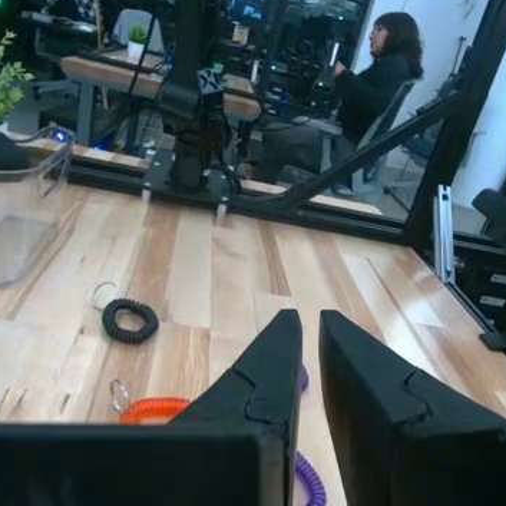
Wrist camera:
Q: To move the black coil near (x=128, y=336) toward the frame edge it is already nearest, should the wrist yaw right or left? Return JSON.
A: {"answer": "right"}
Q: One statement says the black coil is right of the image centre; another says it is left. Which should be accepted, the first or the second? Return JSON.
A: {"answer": "the second"}
